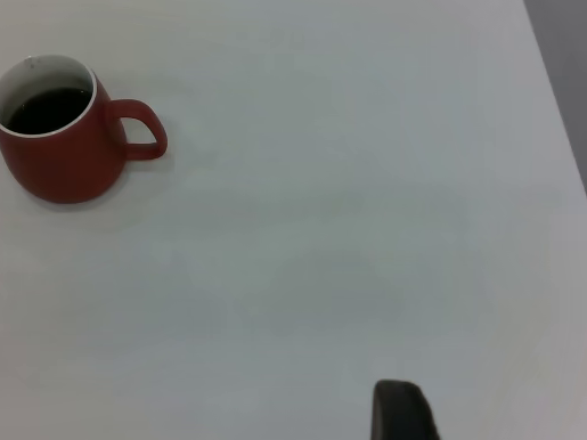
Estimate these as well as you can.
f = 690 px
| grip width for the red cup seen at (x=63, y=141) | 9.1 cm |
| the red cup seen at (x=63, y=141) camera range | 49.8 cm |
